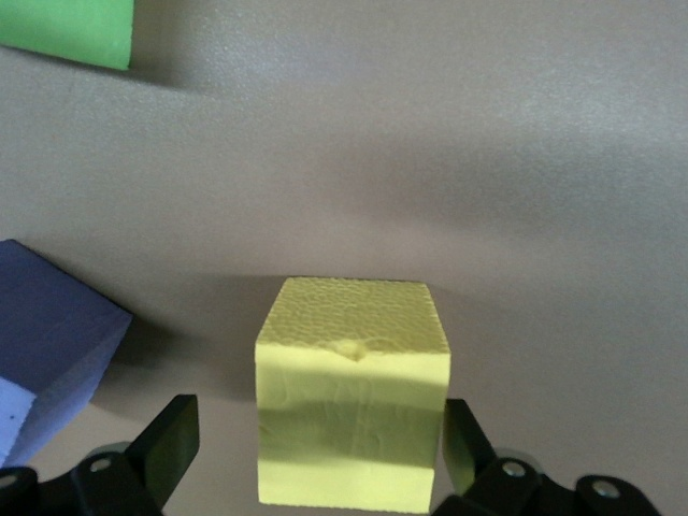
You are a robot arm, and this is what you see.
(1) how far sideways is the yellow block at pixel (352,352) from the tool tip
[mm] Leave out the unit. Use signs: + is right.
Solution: 12
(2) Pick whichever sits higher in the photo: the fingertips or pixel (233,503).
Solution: the fingertips
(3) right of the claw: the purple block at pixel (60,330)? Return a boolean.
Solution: false
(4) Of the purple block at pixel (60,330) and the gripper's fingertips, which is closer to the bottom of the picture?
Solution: the gripper's fingertips
